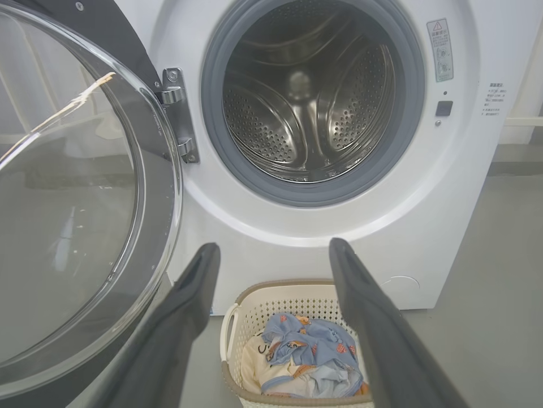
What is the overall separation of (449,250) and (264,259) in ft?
1.138

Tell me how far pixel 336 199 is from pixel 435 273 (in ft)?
0.865

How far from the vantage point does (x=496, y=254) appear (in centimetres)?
75.4

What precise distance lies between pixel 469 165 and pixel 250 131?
348 mm

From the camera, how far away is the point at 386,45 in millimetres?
364

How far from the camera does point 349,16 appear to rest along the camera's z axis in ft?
1.155

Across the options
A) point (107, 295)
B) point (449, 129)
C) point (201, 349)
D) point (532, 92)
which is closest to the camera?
point (107, 295)

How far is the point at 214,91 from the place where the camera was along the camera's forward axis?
0.391 metres

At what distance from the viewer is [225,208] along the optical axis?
491mm

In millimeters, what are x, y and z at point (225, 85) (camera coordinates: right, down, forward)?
(-64, -164, 389)

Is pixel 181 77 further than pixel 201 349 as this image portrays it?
No

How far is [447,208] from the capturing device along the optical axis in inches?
18.30

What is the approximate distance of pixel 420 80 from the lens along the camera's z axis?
378 millimetres

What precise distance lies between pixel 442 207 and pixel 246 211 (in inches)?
13.16

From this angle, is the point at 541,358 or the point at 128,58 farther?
the point at 541,358

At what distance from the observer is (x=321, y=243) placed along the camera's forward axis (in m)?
0.515

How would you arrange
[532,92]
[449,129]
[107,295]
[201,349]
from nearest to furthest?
[107,295] → [449,129] → [201,349] → [532,92]

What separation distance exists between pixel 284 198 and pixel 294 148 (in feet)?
0.283

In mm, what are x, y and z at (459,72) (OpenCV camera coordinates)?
(260, -181, 369)

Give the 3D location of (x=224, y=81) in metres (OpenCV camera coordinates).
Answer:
(-0.065, -0.168, 0.384)

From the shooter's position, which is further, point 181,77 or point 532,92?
point 532,92

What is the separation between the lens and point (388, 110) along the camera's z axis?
1.369 ft

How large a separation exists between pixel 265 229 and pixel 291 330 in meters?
0.191
